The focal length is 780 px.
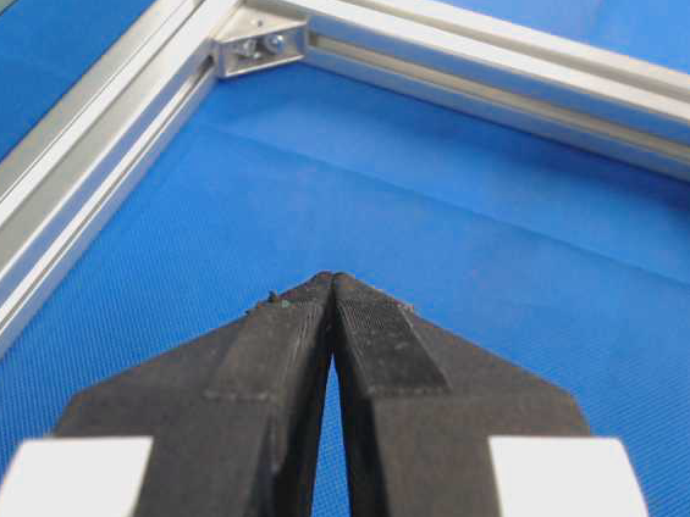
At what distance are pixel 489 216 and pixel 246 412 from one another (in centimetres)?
22.7

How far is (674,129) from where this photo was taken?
29.5 cm

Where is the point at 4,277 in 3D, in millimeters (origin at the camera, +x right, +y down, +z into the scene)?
(-105, 6, 235)

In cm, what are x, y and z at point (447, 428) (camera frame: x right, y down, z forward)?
(1.0, 1.6, 7.2)

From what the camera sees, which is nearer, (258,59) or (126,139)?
(126,139)

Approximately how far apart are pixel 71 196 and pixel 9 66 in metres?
0.105

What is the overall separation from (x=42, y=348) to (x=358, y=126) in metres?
0.150

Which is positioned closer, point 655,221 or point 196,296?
point 196,296

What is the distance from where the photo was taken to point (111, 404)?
0.249ft

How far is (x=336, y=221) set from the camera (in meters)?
0.284

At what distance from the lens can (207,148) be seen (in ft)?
0.995

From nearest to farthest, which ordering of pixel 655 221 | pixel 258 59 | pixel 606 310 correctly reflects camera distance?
1. pixel 606 310
2. pixel 655 221
3. pixel 258 59

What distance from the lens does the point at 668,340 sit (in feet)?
0.859

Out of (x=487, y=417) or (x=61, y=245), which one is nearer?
(x=487, y=417)

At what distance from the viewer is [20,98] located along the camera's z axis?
12.32 inches

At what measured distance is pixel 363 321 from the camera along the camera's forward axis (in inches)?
4.43

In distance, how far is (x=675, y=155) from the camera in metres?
0.303

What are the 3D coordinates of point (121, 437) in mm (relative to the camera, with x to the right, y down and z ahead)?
(-21, 16, 71)

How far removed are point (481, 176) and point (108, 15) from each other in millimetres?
185

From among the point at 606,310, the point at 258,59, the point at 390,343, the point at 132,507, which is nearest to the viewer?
the point at 132,507

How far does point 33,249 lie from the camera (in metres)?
0.245

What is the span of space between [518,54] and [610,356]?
126mm

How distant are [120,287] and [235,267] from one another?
0.039 meters
